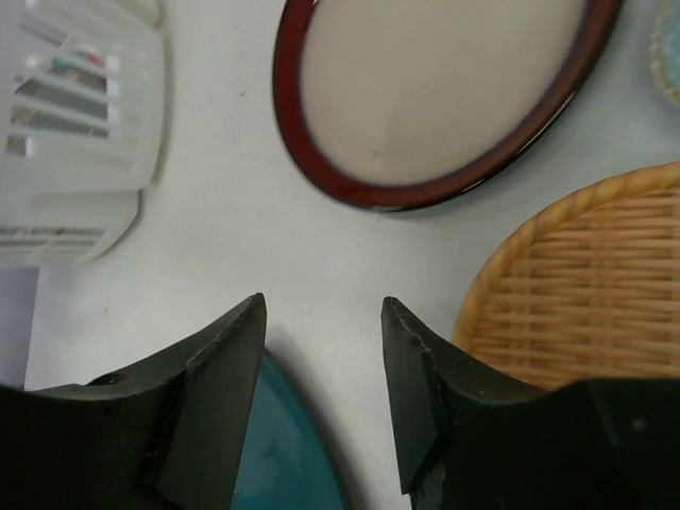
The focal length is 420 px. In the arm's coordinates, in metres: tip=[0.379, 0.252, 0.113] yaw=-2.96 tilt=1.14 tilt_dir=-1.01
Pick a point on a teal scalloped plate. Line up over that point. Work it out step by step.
Teal scalloped plate: pixel (287, 473)
Spot straight below the gripper: (439, 309)
Offset right in the image ≈ -0.102 m
Offset up in the image ≈ -0.104 m
Image right, in the arm's axes = (cos(yaw), sin(yaw)) = (cos(-2.96), sin(-2.96)) = (-0.984, -0.181)
Image up, in the arm's axes = (-sin(yaw), cos(yaw)) = (0.181, -0.984)
Move = offset right × image right + offset up × image up = -0.102 × (-0.984, -0.181) + (-0.104) × (0.181, -0.984) = (0.082, 0.121) m
Goal = tip + move = (0.379, 0.252) + (0.082, 0.121) = (0.461, 0.373) m
Length of the move = √(0.082² + 0.121²) = 0.146 m
Lined up before the move (within 0.02 m)? 0.146 ≥ 0.02, so no
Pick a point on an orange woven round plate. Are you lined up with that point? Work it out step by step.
Orange woven round plate: pixel (575, 300)
Spot straight below the gripper: (439, 309)
Offset right in the image ≈ 0.067 m
Offset up in the image ≈ 0.004 m
Image right, in the arm's axes = (cos(yaw), sin(yaw)) = (cos(-2.96), sin(-2.96)) = (-0.984, -0.181)
Image up, in the arm's axes = (-sin(yaw), cos(yaw)) = (0.181, -0.984)
Move = offset right × image right + offset up × image up = 0.067 × (-0.984, -0.181) + 0.004 × (0.181, -0.984) = (-0.065, -0.016) m
Goal = tip + move = (0.379, 0.252) + (-0.065, -0.016) = (0.314, 0.236) m
Length of the move = √((-0.065)² + (-0.016)²) = 0.067 m
Lined up (within 0.02 m)? 0.067 ≥ 0.02, so no
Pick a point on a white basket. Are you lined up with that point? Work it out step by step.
White basket: pixel (83, 73)
Spot straight below the gripper: (439, 309)
Offset right in the image ≈ -0.271 m
Offset up in the image ≈ 0.193 m
Image right, in the arm's axes = (cos(yaw), sin(yaw)) = (cos(-2.96), sin(-2.96)) = (-0.984, -0.181)
Image up, in the arm's axes = (-sin(yaw), cos(yaw)) = (0.181, -0.984)
Move = offset right × image right + offset up × image up = -0.271 × (-0.984, -0.181) + 0.193 × (0.181, -0.984) = (0.302, -0.141) m
Goal = tip + move = (0.379, 0.252) + (0.302, -0.141) = (0.681, 0.111) m
Length of the move = √(0.302² + (-0.141)²) = 0.333 m
Lined up (within 0.02 m)? 0.333 ≥ 0.02, so no
